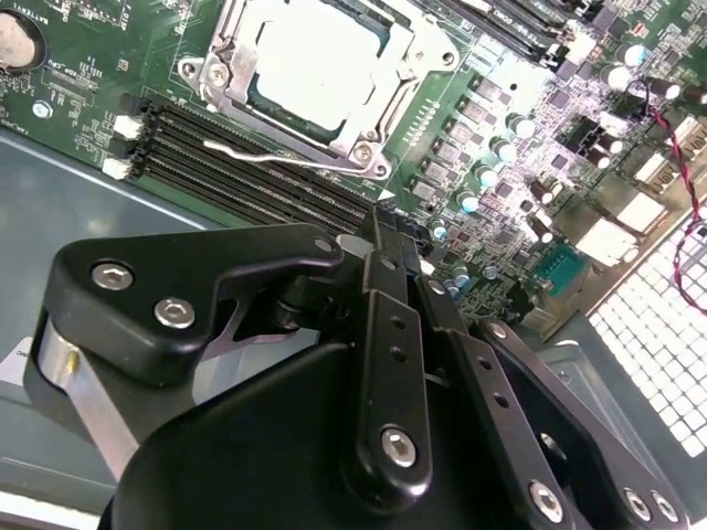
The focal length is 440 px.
**Question:** Now find how far the socketed cpu at pixel (315, 61) is from the point at (541, 222). Roughly is fine. Reply in plain English.
**Answer:** Straight-line distance, the point at (541, 222) to the socketed cpu at pixel (315, 61): 134 mm.

**Question:** Guess how far the point at (677, 491) is from the lens. Roughly is fine. Reply in plain English.
**Answer:** The distance between the lens and the point at (677, 491) is 146 mm.

**Question:** How far apart are the point at (672, 75) and the point at (191, 387) in real space, point to point? Roughly is fine. Reply in plain English.
**Answer:** The straight-line distance between the point at (672, 75) and the point at (191, 387) is 226 mm.

**Question:** When you look at this picture and think about how far things are from the camera, which would you say is nearer, the socketed cpu at pixel (315, 61) or the point at (191, 387)? Reply in plain English.
**Answer:** Of the point at (191, 387) and the socketed cpu at pixel (315, 61), the one nearer the lens is the point at (191, 387).

**Question:** Less than 120 mm between the lens and the point at (672, 75)?
**Answer:** Nope.

